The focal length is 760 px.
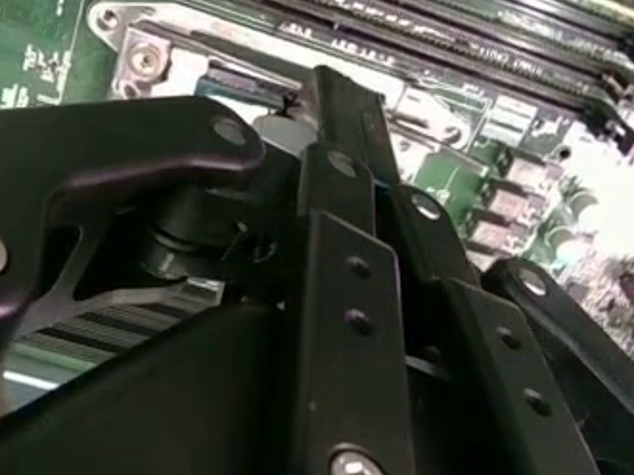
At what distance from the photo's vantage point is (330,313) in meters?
0.085

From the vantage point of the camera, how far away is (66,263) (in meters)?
0.097

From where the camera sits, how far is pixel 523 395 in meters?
0.088

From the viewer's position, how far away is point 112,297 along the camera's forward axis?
0.354ft

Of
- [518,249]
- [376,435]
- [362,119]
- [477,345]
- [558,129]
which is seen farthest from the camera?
[518,249]

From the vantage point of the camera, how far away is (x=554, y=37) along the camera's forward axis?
0.622 ft

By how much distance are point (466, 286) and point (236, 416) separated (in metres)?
0.042

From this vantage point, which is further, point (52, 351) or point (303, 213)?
point (52, 351)

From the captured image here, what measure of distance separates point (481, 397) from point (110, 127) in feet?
0.190

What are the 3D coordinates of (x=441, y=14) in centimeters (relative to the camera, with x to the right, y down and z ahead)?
(3.1, -5.5, 18.4)

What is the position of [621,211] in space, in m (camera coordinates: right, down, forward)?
(0.087, -0.008, 0.223)

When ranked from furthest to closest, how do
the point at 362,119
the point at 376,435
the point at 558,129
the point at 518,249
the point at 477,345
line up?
the point at 518,249
the point at 558,129
the point at 362,119
the point at 477,345
the point at 376,435

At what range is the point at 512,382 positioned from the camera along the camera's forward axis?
89 millimetres

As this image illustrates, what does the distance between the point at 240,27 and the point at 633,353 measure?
16.3 centimetres

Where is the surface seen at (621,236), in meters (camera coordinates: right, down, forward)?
(0.089, -0.001, 0.227)

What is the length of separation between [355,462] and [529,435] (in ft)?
0.076

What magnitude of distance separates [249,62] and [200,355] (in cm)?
12.1

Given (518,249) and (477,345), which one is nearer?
(477,345)

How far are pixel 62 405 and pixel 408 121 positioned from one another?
0.148 m

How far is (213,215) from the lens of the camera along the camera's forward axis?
110 millimetres

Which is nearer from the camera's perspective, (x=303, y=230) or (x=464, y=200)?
(x=303, y=230)

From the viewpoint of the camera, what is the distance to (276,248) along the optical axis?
10.6 cm

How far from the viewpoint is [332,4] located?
0.182m
